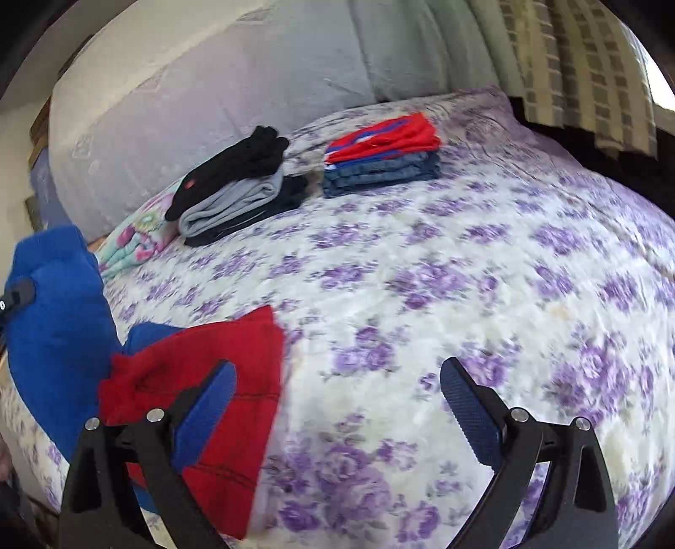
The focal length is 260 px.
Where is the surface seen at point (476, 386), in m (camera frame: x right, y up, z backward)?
(0.051, -0.037, -0.083)

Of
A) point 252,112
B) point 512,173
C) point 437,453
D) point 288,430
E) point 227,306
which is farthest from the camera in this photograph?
point 252,112

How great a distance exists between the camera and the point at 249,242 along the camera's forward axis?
1.322 feet

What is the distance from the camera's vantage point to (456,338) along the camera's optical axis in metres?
0.163

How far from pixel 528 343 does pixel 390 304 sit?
0.115 m

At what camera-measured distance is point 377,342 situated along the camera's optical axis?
183 mm

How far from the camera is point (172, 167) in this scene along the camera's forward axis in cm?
76.1

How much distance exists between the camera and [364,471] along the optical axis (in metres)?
0.112

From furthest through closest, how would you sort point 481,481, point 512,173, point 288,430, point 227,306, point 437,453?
point 512,173 > point 227,306 > point 288,430 > point 437,453 > point 481,481

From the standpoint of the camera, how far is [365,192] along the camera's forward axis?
0.455 metres

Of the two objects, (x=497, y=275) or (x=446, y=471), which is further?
(x=497, y=275)

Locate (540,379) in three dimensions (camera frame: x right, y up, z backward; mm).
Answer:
(120, -55, -114)

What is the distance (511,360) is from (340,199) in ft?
1.292

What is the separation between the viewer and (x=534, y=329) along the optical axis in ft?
0.464

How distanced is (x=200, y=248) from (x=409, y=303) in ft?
1.502

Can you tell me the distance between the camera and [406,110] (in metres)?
0.610

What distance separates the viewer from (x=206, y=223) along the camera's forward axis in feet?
1.553

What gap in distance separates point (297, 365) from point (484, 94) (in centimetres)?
90.7

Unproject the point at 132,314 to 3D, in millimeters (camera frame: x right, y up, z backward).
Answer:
(-361, -46, -346)

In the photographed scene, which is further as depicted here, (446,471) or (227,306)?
(227,306)

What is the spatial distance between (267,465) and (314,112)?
0.853 m

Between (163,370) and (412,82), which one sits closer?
(163,370)

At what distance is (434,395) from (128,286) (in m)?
0.575
